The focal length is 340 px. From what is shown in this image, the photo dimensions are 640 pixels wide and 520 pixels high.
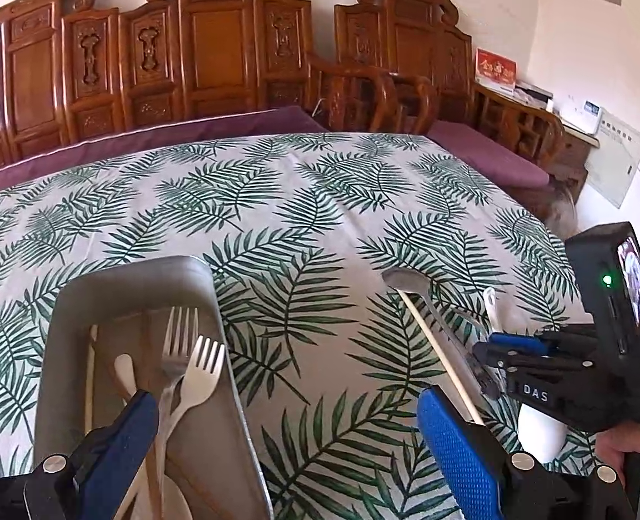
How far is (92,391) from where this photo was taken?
0.624 ft

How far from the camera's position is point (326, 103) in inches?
41.72

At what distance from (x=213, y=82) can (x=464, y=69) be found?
1122 millimetres

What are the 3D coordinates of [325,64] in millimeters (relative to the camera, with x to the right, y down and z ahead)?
(32, -648, 1000)

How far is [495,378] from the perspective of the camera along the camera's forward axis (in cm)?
24.5

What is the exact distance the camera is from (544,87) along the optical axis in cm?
145.0

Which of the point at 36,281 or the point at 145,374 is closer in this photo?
the point at 145,374

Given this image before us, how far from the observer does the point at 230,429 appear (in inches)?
7.54

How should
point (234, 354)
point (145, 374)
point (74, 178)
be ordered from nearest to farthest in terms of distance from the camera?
point (145, 374)
point (234, 354)
point (74, 178)

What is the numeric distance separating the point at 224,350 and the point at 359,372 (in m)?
0.099

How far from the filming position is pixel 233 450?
0.594 feet

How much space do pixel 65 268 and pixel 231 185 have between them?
24.2 centimetres

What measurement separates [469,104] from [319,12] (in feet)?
2.596

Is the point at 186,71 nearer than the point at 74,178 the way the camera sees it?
No

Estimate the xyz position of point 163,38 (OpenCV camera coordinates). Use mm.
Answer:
(-516, -798, 918)

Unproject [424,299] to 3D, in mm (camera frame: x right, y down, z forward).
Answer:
(94, 34, 296)

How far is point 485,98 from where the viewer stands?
1312 mm

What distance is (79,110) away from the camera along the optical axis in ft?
2.953

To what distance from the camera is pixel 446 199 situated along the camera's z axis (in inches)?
19.04

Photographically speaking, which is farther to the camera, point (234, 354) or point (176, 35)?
point (176, 35)

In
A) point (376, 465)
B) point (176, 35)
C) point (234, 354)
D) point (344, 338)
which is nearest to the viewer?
point (376, 465)

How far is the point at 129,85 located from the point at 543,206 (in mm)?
1565

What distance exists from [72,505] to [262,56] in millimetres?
1306
